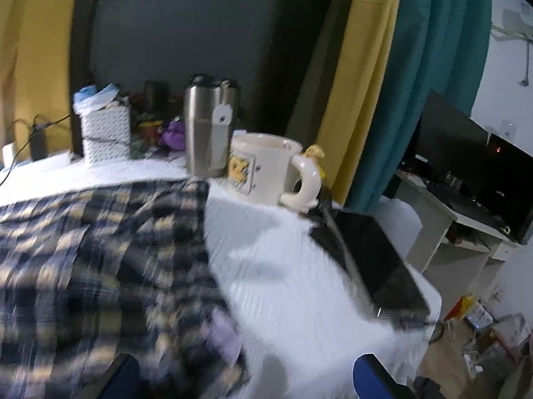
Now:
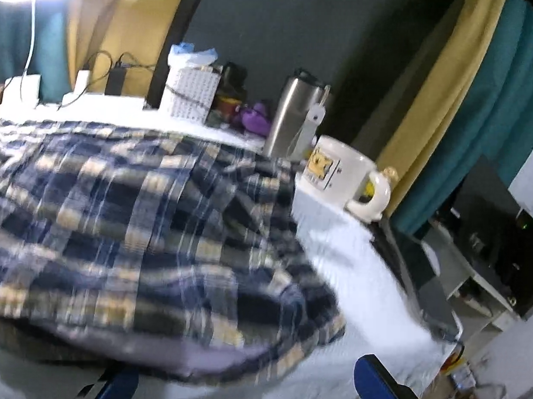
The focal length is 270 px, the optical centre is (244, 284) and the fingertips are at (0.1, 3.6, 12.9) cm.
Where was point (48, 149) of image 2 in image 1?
out of view
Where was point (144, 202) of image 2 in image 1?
[42, 298]
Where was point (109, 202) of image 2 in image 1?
[19, 306]
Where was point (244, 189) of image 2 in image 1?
[137, 242]
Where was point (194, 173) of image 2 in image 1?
[82, 248]
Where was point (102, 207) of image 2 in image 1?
[15, 312]
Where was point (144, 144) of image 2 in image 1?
[57, 217]
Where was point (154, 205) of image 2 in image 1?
[50, 298]
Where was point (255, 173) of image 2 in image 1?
[150, 217]
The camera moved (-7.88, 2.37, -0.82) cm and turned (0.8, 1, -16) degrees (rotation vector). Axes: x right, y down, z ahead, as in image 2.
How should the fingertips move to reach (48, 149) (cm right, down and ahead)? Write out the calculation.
Match in image 1: out of view, so can't triangulate
Estimated depth ~ 14.4 cm
Right of the camera ~ -14.9 cm
Down from the camera ~ -10.3 cm
From the fingertips = (right, down, depth) - fingertips = (-14.9, -10.3, 14.4) - (0.1, 3.6, 12.9) = (-15.0, -13.9, 1.5) cm
Between the fingers? no
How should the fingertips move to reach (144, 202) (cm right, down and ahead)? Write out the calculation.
Match in image 1: (42, 298)
Lens distortion: too large to triangulate
Estimated depth ~ 14.1 cm
Right of the camera ~ -5.7 cm
Down from the camera ~ -4.7 cm
From the fingertips = (right, down, depth) - fingertips = (-5.7, -4.7, 14.1) - (0.1, 3.6, 12.9) = (-5.8, -8.3, 1.2) cm
Between the fingers? no
